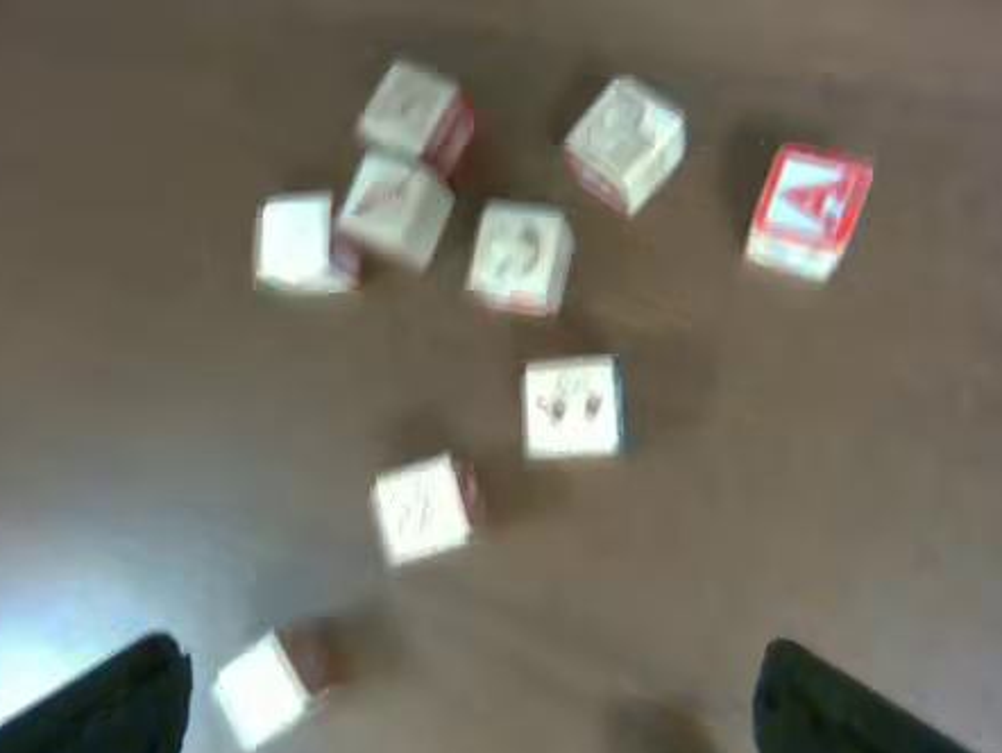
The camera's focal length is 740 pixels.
Please tell me the depth of the red-printed cube as seen from the camera. Tell me briefly.
From the lens, the red-printed cube is about 24.3 centimeters away.
the red-printed cube, width
Tell me briefly.
The red-printed cube has a width of 3.2 centimeters.
